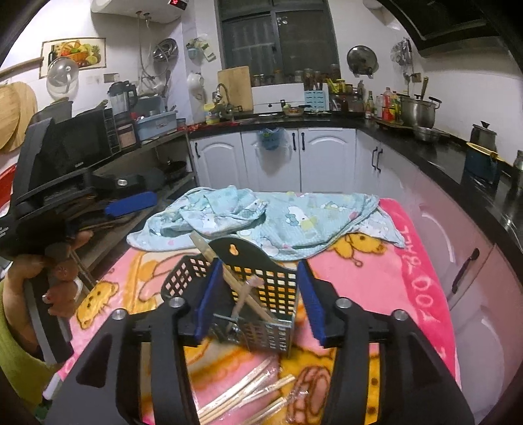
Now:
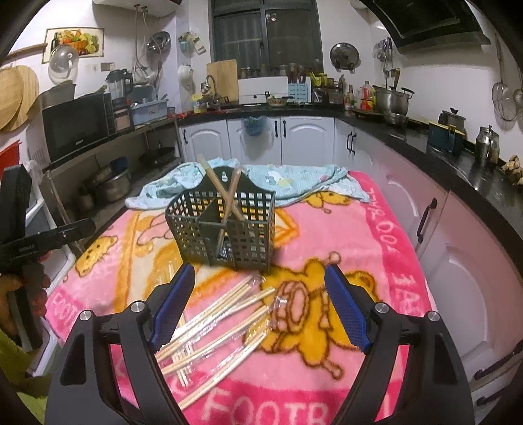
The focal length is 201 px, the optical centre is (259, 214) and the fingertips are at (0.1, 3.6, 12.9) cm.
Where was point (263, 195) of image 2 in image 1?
[285, 275]
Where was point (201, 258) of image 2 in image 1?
[209, 334]
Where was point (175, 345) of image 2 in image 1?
out of view
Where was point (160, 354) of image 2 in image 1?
out of view
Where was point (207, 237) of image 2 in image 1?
[215, 323]
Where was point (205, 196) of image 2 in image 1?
[211, 267]
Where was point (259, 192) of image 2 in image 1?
[280, 272]
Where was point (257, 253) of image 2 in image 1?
[276, 344]
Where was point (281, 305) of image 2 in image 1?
[300, 396]
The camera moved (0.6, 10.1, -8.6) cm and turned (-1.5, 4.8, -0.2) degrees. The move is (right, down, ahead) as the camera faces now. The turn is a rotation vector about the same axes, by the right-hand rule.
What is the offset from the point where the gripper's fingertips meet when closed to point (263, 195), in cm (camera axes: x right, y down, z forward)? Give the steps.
Same point in image 1: (285, 275)
Lens distortion: small
Corrected for the turn = (285, 275) rotated by (1.5, -4.8, 0.2) degrees = (268, 269)
Disparity in y = 269 − 195 = 74 px
Pixels from centre = 269 − 214 = 55 px
Depth = (focal length × move down − pixels from centre × move ahead) / disparity = (201 × 10.1 − 55 × (-8.6)) / 74 = (2030.1 − (-473)) / 74 = 2503.1 / 74 = 33.8 cm
Right of the camera = (x − centre x) × depth / focal length = (263 − 259) × 33.8 / 201 = 0.7 cm
Down from the camera = (y − centre y) × depth / focal length = (195 − 214) × 33.8 / 201 = -3.2 cm
From the fingertips = (right, down, depth) − fingertips = (0.7, -3.2, 33.8) − (0.1, 3.6, 12.9) = (0.6, -6.8, 20.9) cm
Between the fingers? no
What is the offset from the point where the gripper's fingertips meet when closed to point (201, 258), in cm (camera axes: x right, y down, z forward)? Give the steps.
Same point in image 1: (209, 334)
Lens distortion: too large to triangulate
Depth ≈ 35.2 cm
Right of the camera ≈ -10.6 cm
Down from the camera ≈ 8.0 cm
From the fingertips = (right, down, depth) − fingertips = (-10.6, 8.0, 35.2) − (0.1, 3.6, 12.9) = (-10.7, 4.4, 22.3) cm
Between the fingers? no
